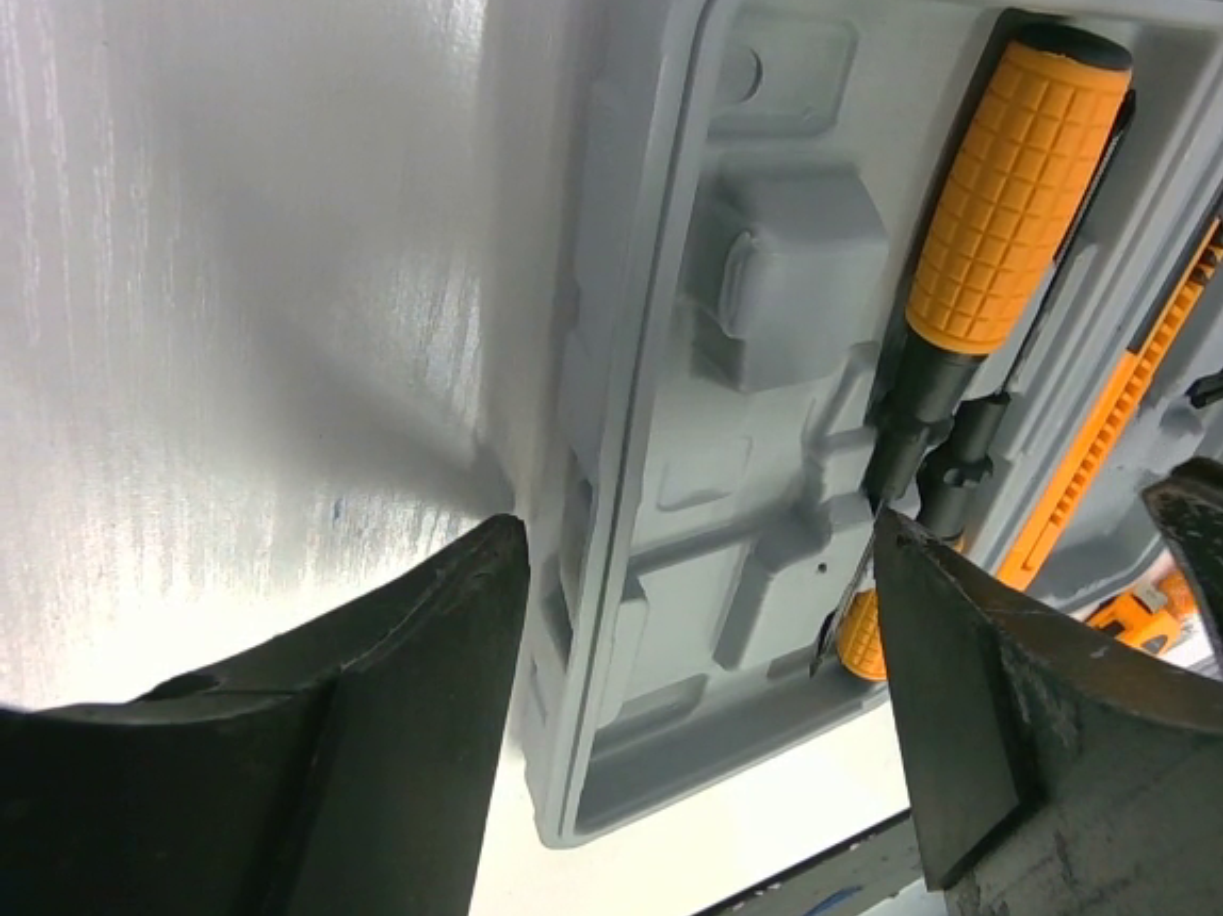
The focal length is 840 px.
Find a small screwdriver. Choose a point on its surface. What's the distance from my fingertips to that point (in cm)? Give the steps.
Where the fingertips would meet: at (698, 534), depth ≈ 14.9 cm
Small screwdriver: at (1038, 128), depth ≈ 13.2 cm
Forward = object depth - fingertip depth = 13.2 - 14.9 = -1.7 cm
Right of the fingertips ≈ 5.5 cm
Down from the fingertips ≈ -6.7 cm
Distance = sqrt(forward^2 + right^2 + down^2) = sqrt((-1.7)^2 + 5.5^2 + (-6.7)^2) = 8.8 cm
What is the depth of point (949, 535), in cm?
20.8
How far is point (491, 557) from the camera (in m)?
0.125
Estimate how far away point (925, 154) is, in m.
0.143
